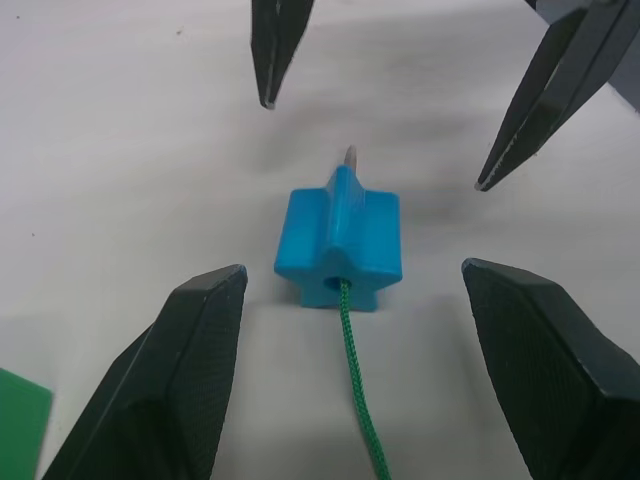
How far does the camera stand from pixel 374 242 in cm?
10.3

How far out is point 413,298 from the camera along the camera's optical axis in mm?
115

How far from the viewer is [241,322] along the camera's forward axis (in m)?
0.114

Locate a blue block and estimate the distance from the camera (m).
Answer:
[340, 239], 0.095 m

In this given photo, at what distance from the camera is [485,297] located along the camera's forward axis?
0.095 meters

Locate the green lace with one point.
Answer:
(352, 350)

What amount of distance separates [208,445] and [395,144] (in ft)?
0.415

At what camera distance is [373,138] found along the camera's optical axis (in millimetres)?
162

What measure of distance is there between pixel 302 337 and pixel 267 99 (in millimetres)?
78

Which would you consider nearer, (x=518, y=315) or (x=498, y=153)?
(x=518, y=315)

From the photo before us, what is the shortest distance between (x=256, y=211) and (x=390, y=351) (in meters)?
0.068

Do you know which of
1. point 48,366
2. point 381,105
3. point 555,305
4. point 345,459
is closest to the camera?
point 555,305

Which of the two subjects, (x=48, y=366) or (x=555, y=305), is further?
(x=48, y=366)

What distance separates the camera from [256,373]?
0.344 ft

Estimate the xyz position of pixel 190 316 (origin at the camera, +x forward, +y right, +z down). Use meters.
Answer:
(0.069, -0.023, 0.014)

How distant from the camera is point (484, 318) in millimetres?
95

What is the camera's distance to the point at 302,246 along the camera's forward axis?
0.338ft

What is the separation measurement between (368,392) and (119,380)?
60 mm

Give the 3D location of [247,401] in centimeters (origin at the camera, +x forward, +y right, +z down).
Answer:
(10.1, -1.9, 4.2)
